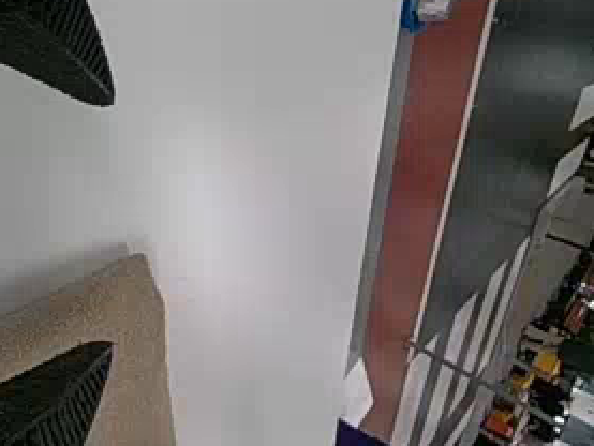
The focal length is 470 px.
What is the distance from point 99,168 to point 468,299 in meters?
4.878

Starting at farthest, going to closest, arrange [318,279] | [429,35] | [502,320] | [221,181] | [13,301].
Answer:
[502,320]
[429,35]
[318,279]
[221,181]
[13,301]

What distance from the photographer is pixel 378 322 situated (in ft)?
10.605

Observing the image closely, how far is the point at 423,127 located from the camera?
2758mm

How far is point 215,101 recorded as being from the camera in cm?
34.9

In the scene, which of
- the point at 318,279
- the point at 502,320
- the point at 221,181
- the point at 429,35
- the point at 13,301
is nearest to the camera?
the point at 13,301

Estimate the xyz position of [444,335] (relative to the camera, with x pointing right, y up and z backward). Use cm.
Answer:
(143.8, -109.5, -450.1)

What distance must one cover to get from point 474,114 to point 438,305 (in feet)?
5.497

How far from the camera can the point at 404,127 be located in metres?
2.576

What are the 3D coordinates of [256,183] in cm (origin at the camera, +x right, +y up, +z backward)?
(-3.6, 3.6, -41.6)

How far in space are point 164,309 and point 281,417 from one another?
308 millimetres

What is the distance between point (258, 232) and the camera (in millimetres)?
443

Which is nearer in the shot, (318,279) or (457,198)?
(318,279)

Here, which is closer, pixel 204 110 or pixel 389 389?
pixel 204 110

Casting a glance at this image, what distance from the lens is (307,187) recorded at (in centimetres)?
47.7

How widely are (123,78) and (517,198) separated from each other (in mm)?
5176

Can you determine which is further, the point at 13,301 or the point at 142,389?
the point at 142,389

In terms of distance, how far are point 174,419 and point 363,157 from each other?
13.39 inches

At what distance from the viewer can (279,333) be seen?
21.14 inches

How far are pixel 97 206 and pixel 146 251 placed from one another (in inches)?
2.32

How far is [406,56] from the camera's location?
222.1cm

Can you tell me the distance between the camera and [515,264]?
598.7 cm

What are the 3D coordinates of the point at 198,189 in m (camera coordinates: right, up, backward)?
(-0.078, 0.026, -0.367)
